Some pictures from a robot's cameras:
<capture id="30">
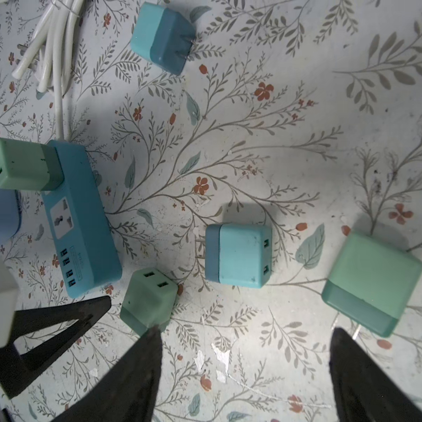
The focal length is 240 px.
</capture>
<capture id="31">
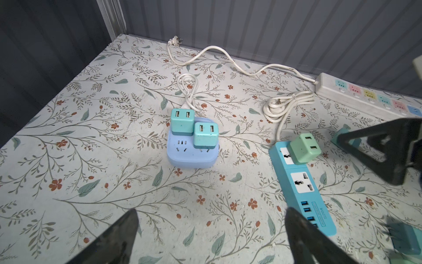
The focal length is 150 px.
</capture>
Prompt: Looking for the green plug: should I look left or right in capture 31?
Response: right

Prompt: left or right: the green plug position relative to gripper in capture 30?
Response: left

